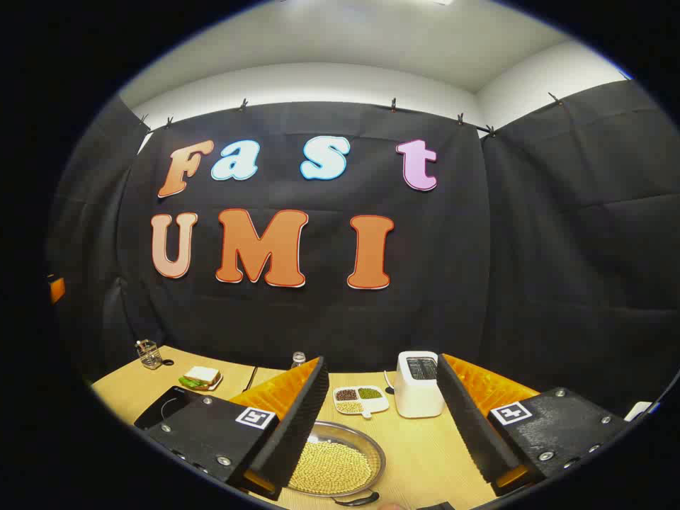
Point (206, 337) appears at a camera distance of 0.780 meters.
The white toaster at (419, 382) lies at roughly 0.416 meters from the camera.
In this image, the depth of point (526, 195) is roughly 0.663 meters.
Seen from the camera, of point (487, 164) and point (460, 99) the further one is point (460, 99).
Point (362, 105) has a depth from the camera of 0.893 meters.
